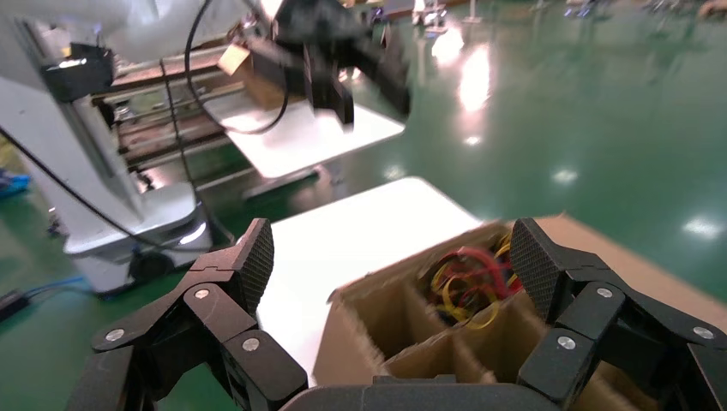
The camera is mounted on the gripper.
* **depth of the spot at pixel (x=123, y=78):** 6 feet.
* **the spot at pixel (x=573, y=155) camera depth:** 8 feet.
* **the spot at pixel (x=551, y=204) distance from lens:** 7 feet.
